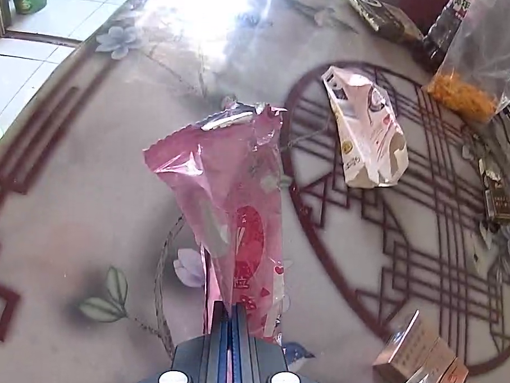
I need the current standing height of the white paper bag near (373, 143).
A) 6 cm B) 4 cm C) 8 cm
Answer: A) 6 cm
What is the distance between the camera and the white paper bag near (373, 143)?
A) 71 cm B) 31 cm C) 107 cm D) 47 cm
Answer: B) 31 cm
